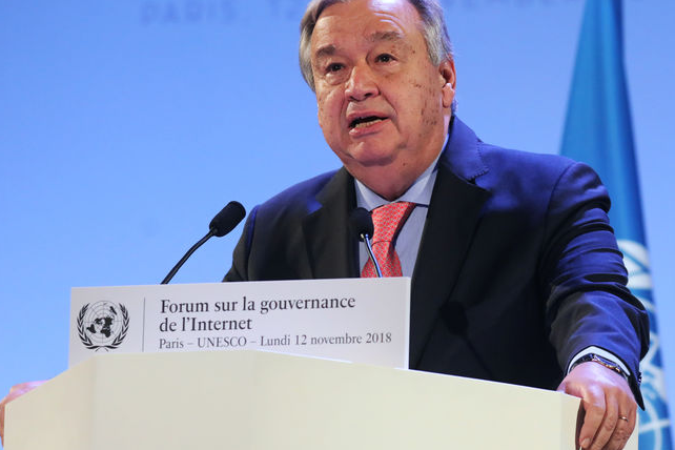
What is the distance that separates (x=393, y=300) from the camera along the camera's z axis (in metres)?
3.26

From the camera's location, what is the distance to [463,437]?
10.1 ft

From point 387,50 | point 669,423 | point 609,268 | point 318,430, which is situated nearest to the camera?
point 318,430

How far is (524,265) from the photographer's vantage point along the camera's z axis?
474 cm

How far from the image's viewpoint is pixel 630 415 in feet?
11.0

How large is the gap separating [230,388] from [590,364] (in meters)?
0.75

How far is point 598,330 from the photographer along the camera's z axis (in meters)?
3.85

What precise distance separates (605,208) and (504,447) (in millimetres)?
1955

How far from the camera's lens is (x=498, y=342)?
465 cm

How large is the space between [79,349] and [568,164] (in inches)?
73.7

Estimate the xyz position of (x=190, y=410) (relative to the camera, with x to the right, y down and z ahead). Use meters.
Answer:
(-0.20, 0.26, 3.00)

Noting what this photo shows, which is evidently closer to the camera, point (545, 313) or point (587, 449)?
point (587, 449)

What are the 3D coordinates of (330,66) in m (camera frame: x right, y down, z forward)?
(-0.02, -0.38, 5.26)

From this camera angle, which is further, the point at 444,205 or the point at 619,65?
the point at 619,65

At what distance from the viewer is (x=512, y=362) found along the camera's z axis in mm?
4678

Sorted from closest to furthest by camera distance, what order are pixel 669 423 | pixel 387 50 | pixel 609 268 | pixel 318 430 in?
pixel 318 430
pixel 609 268
pixel 387 50
pixel 669 423

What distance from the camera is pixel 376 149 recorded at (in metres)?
5.13

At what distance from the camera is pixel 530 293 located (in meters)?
4.72

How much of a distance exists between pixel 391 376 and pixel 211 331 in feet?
1.14

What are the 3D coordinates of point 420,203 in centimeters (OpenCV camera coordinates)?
(20, -5, 522)

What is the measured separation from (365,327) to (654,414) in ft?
11.9

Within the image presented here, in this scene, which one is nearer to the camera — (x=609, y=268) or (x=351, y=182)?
(x=609, y=268)

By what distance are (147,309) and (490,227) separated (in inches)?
63.6
